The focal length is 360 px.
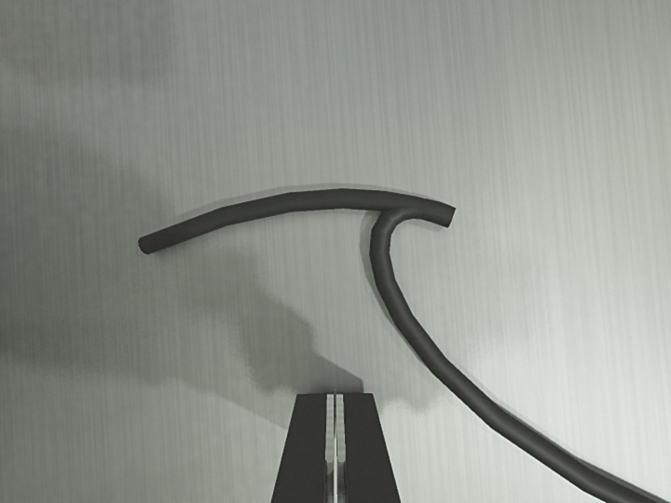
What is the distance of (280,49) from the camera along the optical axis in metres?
0.118

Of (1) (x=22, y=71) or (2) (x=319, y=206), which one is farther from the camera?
(1) (x=22, y=71)

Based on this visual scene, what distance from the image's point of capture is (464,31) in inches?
4.33

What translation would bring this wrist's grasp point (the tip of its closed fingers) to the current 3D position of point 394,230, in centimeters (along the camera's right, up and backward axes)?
(1.9, 5.8, -0.3)

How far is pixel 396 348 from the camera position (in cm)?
11.1

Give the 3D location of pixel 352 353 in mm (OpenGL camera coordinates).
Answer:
(5, -32, -112)

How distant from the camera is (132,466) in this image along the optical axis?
12.2cm

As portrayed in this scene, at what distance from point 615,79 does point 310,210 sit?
97 mm

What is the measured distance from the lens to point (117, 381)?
0.404ft

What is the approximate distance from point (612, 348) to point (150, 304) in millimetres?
144

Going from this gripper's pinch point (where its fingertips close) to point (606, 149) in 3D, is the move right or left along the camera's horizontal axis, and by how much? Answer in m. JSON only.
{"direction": "right", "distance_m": 0.079}

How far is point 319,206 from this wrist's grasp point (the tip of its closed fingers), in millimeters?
65

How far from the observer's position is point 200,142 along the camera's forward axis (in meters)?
0.121

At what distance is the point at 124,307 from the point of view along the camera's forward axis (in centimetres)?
12.3

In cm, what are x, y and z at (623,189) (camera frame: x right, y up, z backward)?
(8.3, 1.8, -10.3)

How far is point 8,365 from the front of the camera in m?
0.129

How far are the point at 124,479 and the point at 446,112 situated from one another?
6.32 inches

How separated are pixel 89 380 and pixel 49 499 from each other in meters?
0.045

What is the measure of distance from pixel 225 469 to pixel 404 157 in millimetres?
116

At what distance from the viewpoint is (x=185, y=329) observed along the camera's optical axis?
0.394ft

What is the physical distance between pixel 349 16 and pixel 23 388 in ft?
0.558

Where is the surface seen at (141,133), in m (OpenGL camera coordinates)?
(-0.067, 0.041, -0.124)
